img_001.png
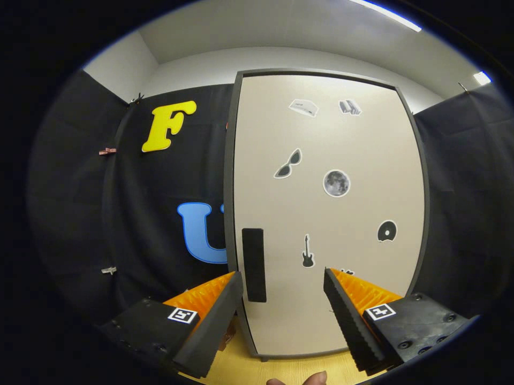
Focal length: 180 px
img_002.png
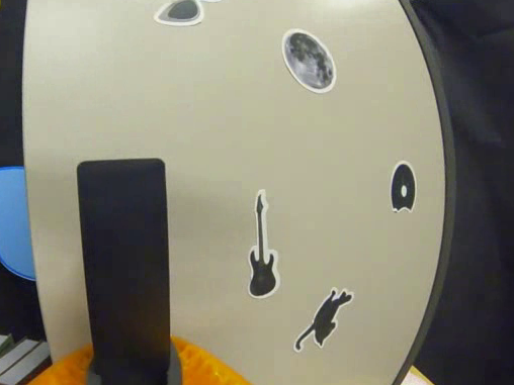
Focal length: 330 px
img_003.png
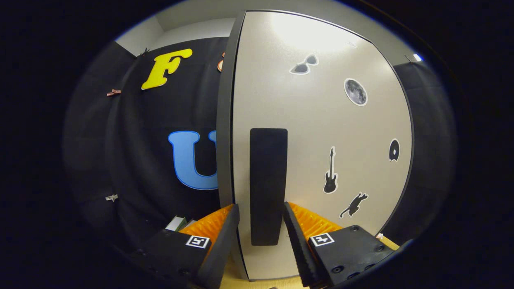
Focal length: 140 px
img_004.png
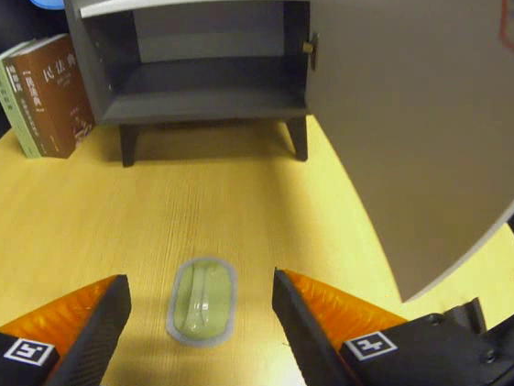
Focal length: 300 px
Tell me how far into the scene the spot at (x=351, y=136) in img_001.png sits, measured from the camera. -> 25.3 centimeters, roughly.
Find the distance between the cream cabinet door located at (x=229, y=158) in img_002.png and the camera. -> It's about 15.2 centimeters away.
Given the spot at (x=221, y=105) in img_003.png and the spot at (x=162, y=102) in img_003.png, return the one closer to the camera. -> Closer: the spot at (x=221, y=105) in img_003.png
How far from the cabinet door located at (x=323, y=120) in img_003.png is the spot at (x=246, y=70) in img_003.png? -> Roughly 11.1 centimeters in a straight line.
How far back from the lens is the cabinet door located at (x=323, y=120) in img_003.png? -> Around 13.9 centimeters.
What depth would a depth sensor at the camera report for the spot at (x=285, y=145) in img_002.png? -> Close to 16.7 centimeters.
